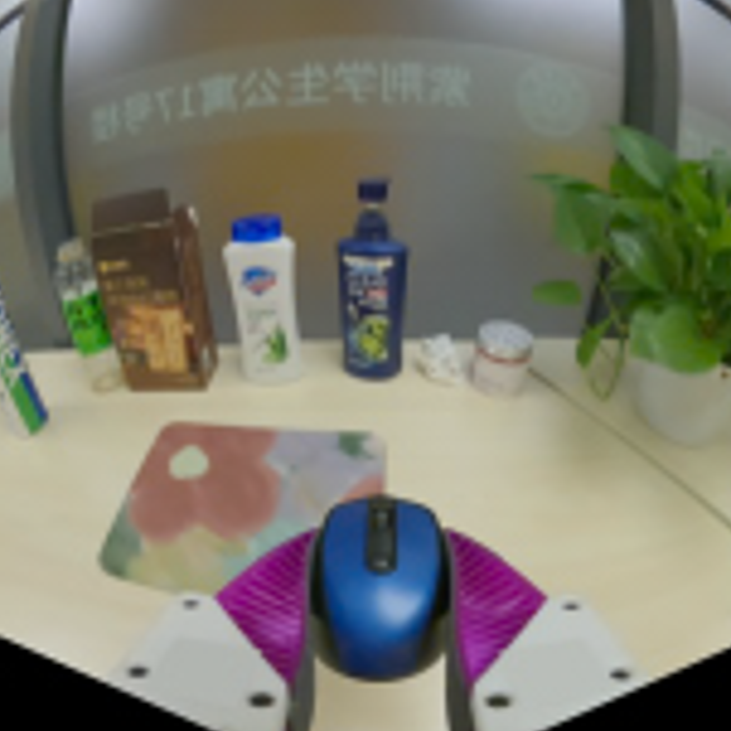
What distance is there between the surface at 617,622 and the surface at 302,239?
62.7 cm
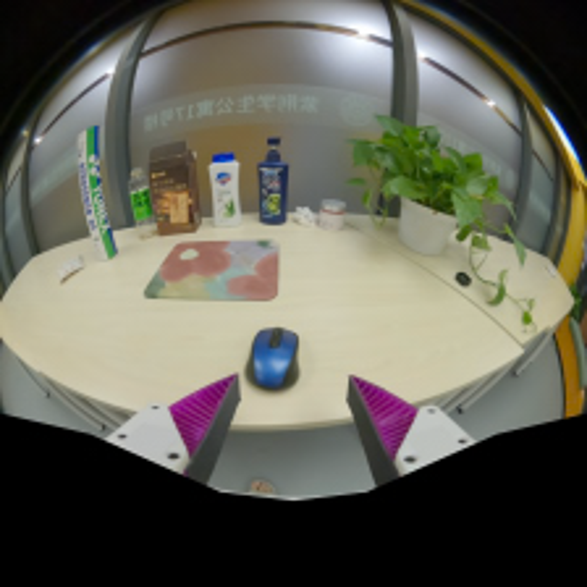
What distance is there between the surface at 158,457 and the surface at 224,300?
32.1 cm
